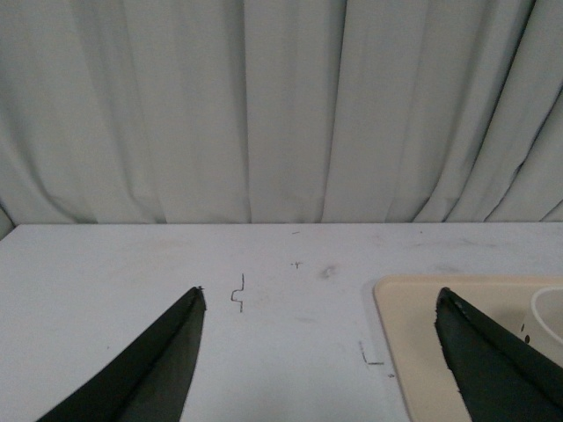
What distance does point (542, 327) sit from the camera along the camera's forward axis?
309 mm

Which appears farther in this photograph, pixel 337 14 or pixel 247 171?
pixel 247 171

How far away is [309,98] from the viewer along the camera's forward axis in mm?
474

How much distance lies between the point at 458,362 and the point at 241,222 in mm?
536

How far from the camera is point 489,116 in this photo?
50.3 centimetres

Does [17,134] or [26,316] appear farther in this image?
[17,134]

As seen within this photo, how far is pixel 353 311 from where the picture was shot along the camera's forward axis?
0.441 metres

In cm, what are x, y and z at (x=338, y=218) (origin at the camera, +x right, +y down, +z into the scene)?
(9.8, 0.4, 60.3)

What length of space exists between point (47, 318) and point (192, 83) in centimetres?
34.9

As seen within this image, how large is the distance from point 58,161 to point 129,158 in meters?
0.111

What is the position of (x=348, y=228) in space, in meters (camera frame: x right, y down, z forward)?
(0.117, 0.021, 0.609)

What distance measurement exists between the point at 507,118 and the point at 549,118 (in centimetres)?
6.9

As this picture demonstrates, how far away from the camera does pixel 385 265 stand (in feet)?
1.708

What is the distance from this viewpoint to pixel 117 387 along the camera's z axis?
0.064 meters

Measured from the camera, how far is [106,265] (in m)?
0.518

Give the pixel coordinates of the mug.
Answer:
(549, 321)

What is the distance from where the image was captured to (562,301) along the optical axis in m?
0.370

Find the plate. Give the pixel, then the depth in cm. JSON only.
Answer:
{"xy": [413, 309], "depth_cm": 44.4}

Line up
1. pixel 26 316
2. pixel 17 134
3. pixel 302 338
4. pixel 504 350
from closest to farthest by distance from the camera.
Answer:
pixel 504 350 → pixel 302 338 → pixel 26 316 → pixel 17 134
